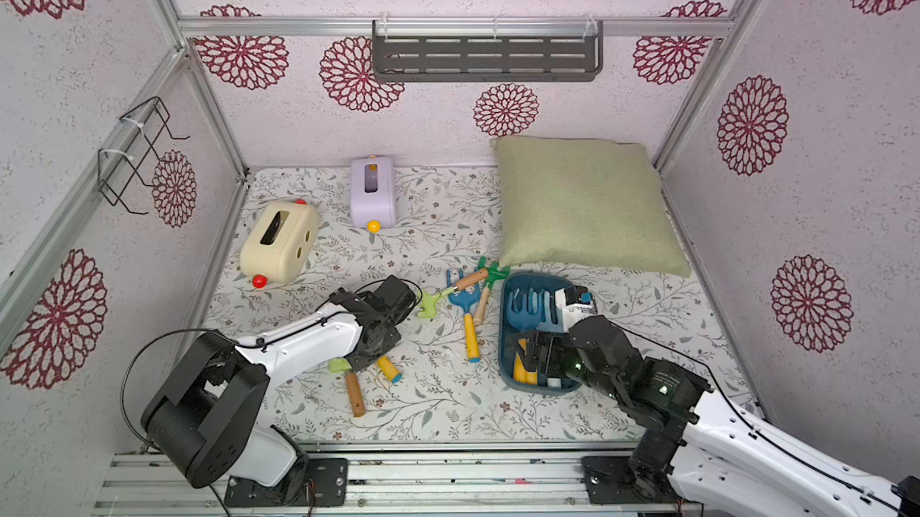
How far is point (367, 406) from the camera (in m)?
0.841
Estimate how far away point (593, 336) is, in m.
0.590
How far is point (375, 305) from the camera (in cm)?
70.8
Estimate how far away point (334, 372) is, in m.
0.878
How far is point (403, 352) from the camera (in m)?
0.904
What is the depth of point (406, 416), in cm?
82.8
